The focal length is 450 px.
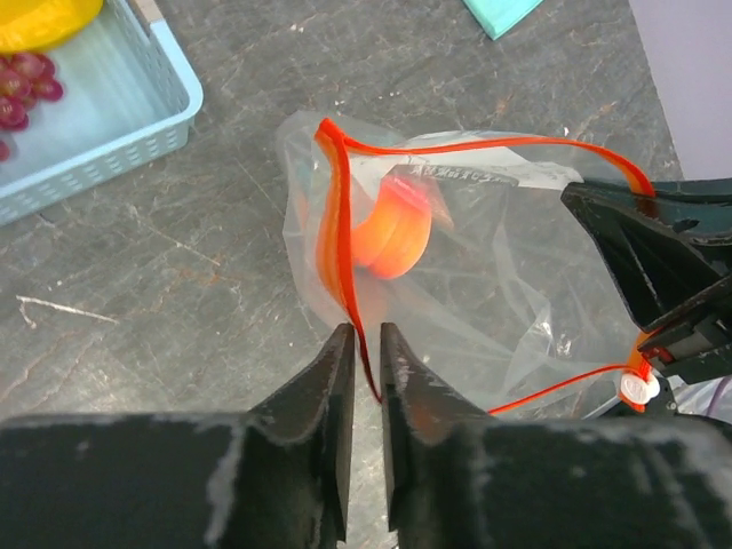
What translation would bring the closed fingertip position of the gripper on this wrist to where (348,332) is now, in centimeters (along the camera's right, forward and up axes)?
(-0.5, -1.5, 0.2)

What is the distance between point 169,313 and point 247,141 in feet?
0.532

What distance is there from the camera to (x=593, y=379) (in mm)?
523

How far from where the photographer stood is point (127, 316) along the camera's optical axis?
34.9cm

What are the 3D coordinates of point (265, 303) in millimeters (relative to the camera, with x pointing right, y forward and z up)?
(-93, 390, -26)

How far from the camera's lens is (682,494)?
0.030 metres

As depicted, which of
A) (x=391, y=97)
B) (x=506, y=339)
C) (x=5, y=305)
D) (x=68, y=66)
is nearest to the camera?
(x=5, y=305)

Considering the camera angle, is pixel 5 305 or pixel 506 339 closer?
pixel 5 305

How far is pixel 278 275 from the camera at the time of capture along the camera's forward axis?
1.296 feet

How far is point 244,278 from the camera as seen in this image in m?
0.384

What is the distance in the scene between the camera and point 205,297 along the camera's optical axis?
372mm

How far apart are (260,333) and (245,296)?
0.034m

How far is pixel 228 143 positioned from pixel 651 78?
56.6cm

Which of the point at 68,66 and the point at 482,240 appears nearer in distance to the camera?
the point at 68,66

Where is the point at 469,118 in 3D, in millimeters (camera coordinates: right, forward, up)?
(104, 481, 168)

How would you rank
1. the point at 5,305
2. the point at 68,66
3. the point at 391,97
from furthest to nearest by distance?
1. the point at 391,97
2. the point at 68,66
3. the point at 5,305

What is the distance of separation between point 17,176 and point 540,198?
1.607ft

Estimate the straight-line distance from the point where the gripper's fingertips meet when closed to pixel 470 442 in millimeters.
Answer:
113

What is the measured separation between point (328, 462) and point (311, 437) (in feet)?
0.055

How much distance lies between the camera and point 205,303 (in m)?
0.371

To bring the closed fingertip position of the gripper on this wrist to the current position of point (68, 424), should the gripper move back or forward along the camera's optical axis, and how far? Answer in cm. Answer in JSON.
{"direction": "back", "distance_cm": 11.5}

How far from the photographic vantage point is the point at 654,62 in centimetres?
60.0

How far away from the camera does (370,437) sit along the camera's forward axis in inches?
16.43

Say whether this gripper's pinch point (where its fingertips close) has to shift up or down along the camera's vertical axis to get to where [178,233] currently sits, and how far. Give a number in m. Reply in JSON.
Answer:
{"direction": "up", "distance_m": 0.052}

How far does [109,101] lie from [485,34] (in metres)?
0.389

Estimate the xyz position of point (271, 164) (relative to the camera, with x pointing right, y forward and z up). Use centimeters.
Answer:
(-9.1, 39.9, 9.8)

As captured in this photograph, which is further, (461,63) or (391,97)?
(461,63)
